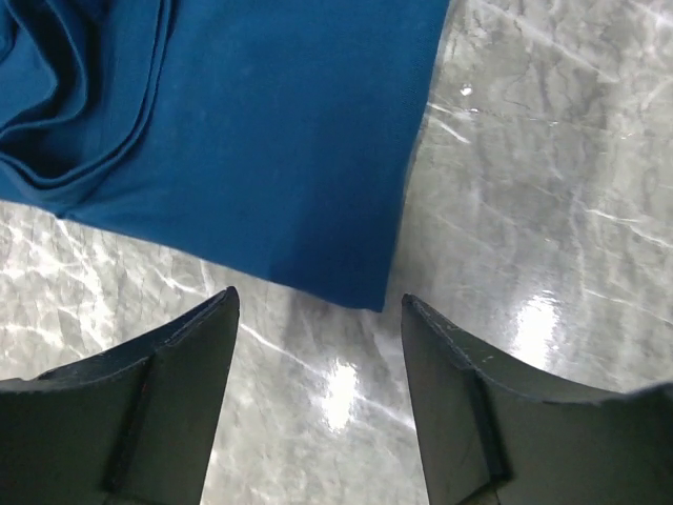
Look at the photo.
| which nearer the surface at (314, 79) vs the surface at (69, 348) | surface at (314, 79) |
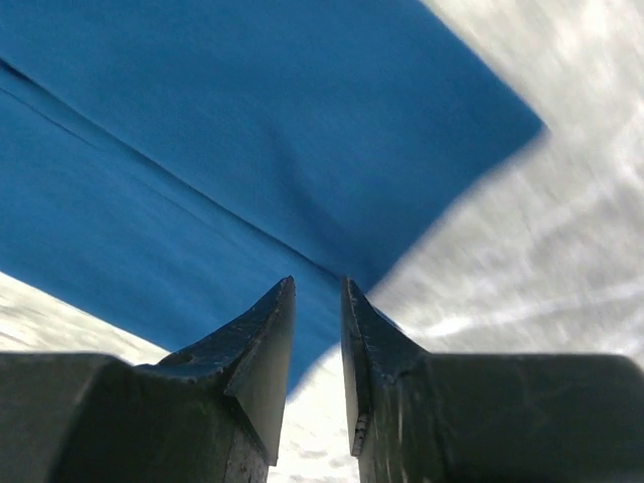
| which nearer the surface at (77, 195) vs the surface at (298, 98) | surface at (298, 98) |
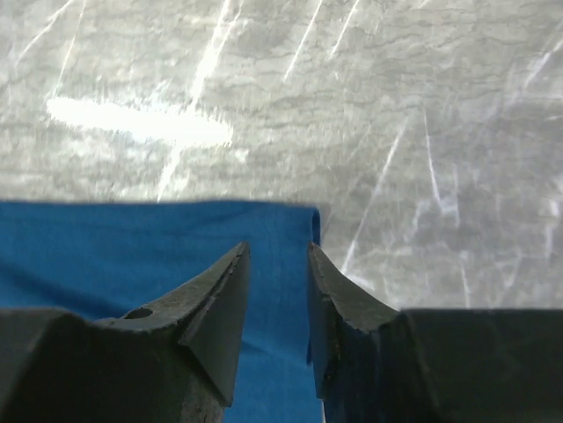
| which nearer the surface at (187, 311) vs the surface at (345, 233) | surface at (187, 311) |
